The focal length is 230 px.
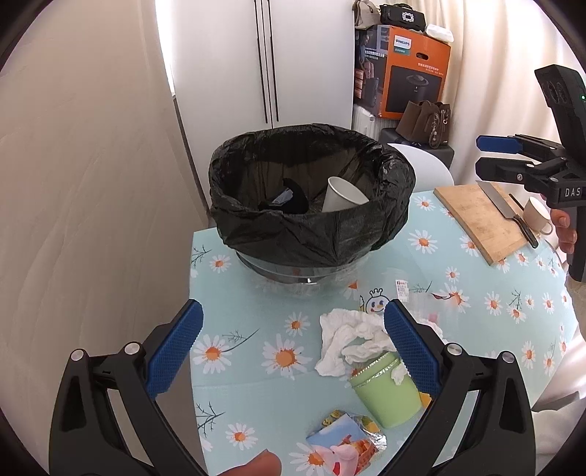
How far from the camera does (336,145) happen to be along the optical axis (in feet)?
1.153

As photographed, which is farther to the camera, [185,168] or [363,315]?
[185,168]

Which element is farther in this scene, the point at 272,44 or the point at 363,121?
the point at 363,121

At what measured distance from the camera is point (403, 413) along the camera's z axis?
18.5 cm

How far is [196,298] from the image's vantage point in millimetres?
344

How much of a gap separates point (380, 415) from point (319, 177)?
39.4 cm

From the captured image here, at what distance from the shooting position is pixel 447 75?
0.785 m

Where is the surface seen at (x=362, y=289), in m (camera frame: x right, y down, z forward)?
(0.112, 0.083, 0.343)

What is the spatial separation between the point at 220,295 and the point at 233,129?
3.524 feet

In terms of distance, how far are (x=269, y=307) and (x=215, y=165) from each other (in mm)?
218

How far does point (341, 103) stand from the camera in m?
1.140

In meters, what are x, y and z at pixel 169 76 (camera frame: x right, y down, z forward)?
(-0.624, -0.822, 0.801)

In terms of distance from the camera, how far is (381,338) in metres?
0.256

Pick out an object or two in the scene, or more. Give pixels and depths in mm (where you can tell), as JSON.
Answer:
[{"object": "green cup", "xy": [388, 395], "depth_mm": 204}, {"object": "colourful snack wrapper", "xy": [348, 443]}, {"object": "white paper cup", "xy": [342, 196]}, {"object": "crumpled white tissue", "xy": [348, 337], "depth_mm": 279}, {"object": "cutting board", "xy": [476, 216], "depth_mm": 420}, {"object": "knife", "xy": [507, 212]}]

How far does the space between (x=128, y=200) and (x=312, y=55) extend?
1.103 metres

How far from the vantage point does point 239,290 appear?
0.353m

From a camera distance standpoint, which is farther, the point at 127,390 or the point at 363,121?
the point at 363,121

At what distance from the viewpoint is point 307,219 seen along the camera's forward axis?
0.188 m
